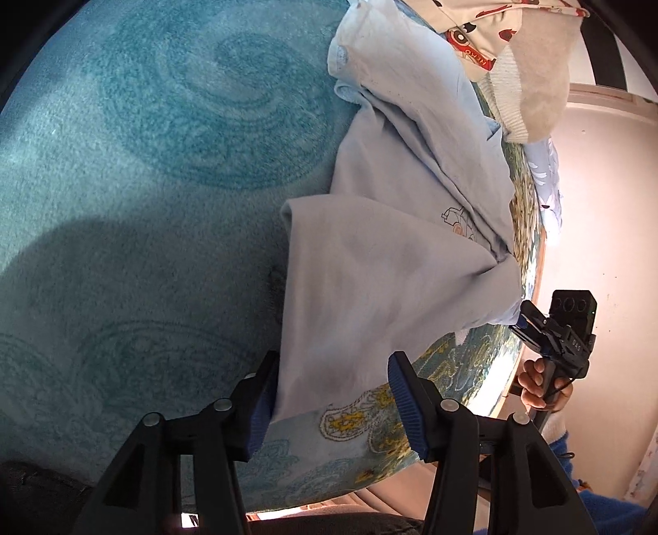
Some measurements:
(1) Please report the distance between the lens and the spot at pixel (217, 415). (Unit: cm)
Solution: 6.8
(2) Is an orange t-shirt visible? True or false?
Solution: False
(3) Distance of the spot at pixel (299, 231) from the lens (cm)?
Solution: 10.1
